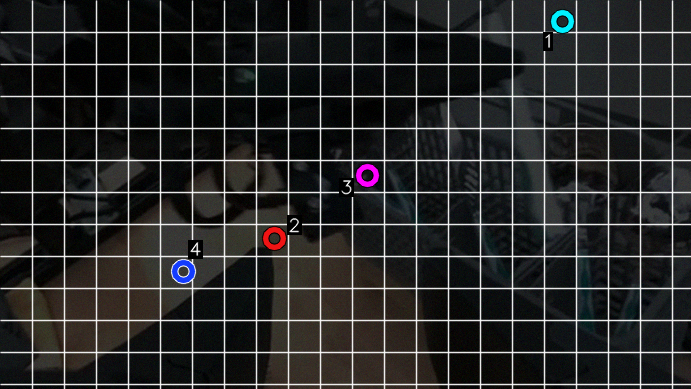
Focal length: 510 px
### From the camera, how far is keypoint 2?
The camera is 61.7 cm from keypoint 2.

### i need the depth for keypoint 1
I'd estimate 231.1 cm.

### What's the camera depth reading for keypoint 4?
About 61.6 cm from the camera.

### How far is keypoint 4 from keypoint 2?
Straight line: 12.1 cm.

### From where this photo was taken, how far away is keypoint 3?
Estimated at 47.3 cm.

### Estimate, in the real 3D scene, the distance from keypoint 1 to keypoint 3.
219.5 cm

